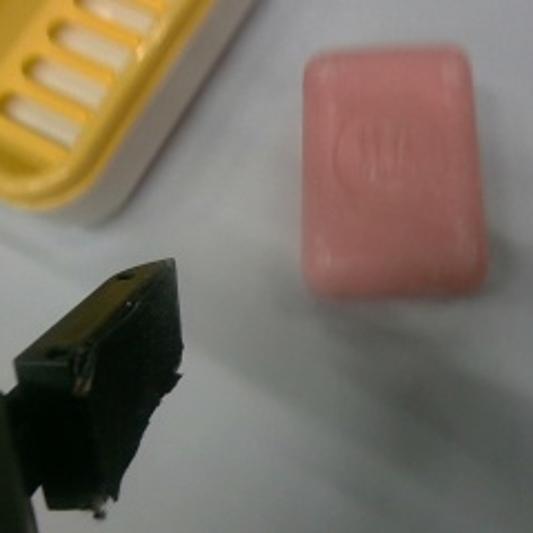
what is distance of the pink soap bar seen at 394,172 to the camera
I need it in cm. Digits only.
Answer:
13.9
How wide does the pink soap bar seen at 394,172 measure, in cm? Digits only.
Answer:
5.1
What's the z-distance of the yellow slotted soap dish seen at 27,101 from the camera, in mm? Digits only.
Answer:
174
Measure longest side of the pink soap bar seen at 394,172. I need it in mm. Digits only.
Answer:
76
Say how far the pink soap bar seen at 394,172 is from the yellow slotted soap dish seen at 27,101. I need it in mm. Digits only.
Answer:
136
